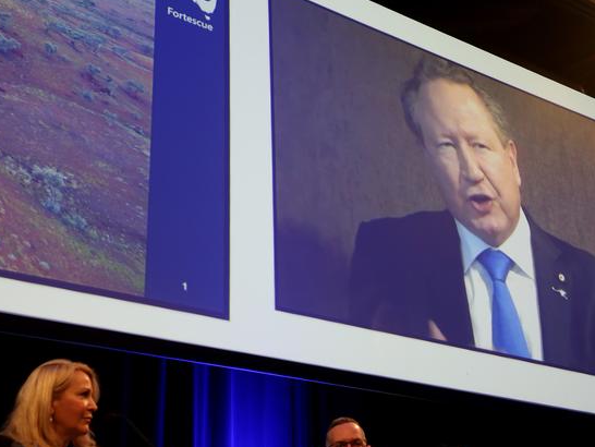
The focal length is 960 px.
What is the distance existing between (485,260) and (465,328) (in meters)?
0.31

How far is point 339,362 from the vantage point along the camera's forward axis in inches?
107

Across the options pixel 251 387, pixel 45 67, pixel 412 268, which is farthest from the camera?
pixel 251 387

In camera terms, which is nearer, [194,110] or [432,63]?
[194,110]

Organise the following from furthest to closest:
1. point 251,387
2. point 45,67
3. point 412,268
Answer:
1. point 251,387
2. point 412,268
3. point 45,67

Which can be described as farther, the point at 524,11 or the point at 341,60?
the point at 524,11

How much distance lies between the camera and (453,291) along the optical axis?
3.12 m

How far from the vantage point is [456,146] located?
342 cm

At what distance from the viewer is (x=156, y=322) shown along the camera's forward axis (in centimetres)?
241

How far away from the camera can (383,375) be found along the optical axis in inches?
110

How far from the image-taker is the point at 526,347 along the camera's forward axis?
318 cm

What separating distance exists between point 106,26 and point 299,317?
0.99 meters

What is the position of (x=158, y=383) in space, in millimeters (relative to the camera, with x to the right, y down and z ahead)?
(-533, 612, 3663)

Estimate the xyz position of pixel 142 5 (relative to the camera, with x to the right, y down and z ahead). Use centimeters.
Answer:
(-46, -64, 285)

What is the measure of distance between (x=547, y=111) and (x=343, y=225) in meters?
1.34

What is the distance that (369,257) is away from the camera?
117 inches

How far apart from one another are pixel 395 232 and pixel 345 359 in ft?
1.77

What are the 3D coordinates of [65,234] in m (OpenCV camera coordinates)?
(-0.57, 0.03, 2.36)

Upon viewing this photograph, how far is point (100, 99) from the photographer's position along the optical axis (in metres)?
2.61

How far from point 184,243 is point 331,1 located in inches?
49.6

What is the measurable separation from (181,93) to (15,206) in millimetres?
689

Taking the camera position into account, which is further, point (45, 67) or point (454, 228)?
point (454, 228)

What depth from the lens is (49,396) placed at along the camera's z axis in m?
2.22
